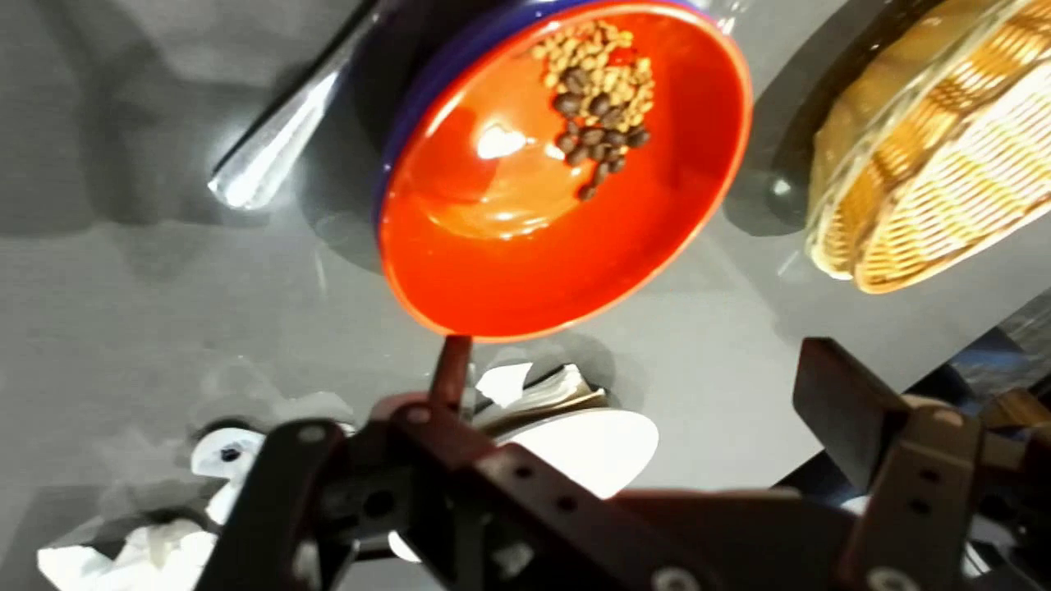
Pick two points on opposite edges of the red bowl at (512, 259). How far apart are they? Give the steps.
Real span ≈ 13.2 cm
Edges: (396, 295), (733, 43)
Apparent span = √((733 − 396)² + (295 − 43)²) = 421 px
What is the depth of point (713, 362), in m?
0.473
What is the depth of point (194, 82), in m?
0.182
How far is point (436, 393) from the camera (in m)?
0.126
